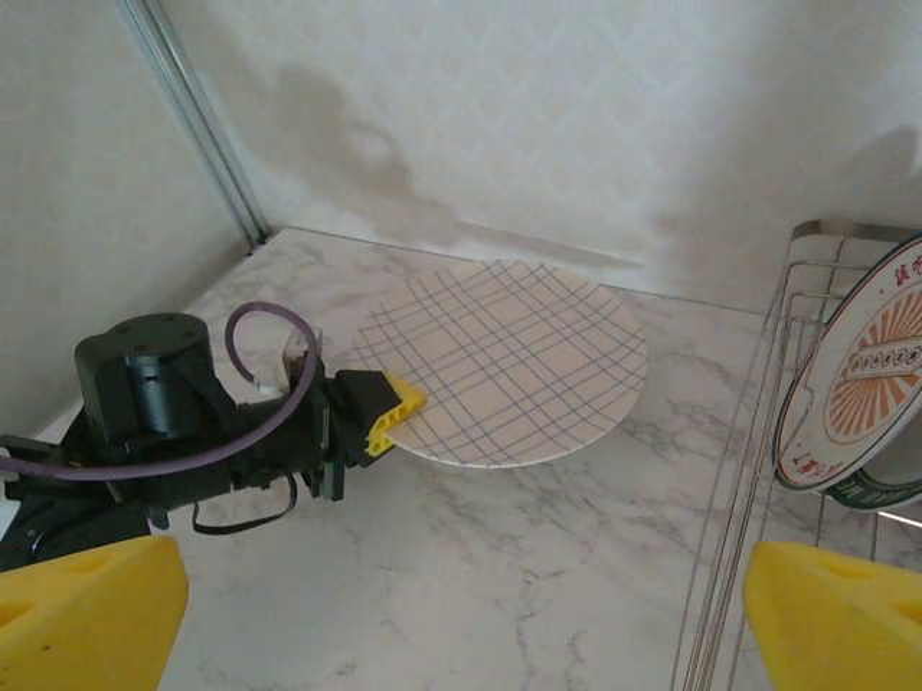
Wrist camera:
Sliding the dish rack at (749, 474) over to the blue-checked plate at (504, 359) would move it in the image in this vertical direction: up.
In the image, the blue-checked plate at (504, 359) is, relative to the white plate at (865, 380), on the left.
To avoid the dish rack at (749, 474), the gripper should sidestep left.
Pushing the white plate at (865, 380) to the blue-checked plate at (504, 359) moves it, in depth from the camera, farther
